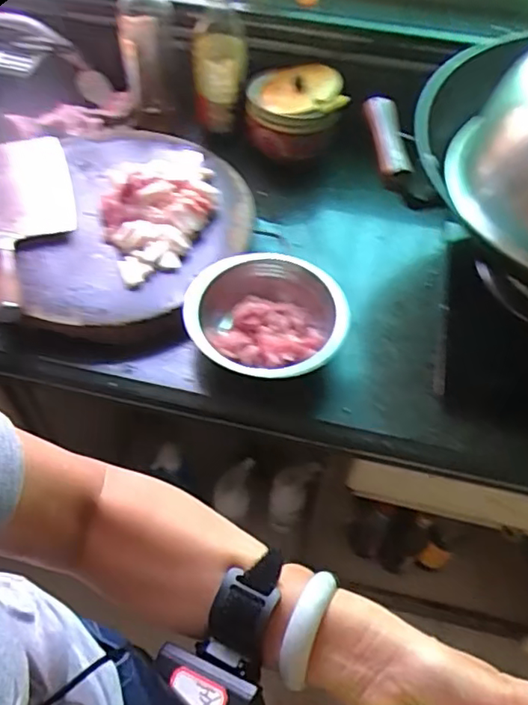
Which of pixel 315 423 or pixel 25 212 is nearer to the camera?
pixel 315 423

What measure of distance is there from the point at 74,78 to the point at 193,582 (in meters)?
0.82

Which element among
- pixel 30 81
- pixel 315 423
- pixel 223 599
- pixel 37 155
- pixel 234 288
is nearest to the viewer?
pixel 223 599

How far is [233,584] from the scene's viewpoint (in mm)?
350

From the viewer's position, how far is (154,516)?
1.211ft

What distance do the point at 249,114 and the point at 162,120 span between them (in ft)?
0.46

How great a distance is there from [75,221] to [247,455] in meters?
0.55

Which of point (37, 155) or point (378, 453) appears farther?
point (37, 155)

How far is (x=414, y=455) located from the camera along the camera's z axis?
612 millimetres

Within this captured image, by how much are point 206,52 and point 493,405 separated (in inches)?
22.84

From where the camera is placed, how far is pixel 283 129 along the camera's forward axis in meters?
0.80

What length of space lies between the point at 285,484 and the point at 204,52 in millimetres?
727

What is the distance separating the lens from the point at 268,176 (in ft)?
2.82

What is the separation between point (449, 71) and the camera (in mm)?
706

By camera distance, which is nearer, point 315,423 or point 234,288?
point 315,423

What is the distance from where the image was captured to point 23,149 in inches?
31.19

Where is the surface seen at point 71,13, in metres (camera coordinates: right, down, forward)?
(-0.295, -0.519, 0.900)

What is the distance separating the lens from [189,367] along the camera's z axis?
0.65 meters

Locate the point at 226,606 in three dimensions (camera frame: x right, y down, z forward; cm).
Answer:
(-2.2, 15.0, 34.3)

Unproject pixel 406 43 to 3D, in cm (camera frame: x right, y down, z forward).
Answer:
(19.4, -42.0, 80.6)

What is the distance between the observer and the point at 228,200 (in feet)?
2.40

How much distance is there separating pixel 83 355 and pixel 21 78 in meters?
0.50

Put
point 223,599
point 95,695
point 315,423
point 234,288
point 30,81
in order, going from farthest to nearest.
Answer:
point 30,81 → point 234,288 → point 315,423 → point 95,695 → point 223,599
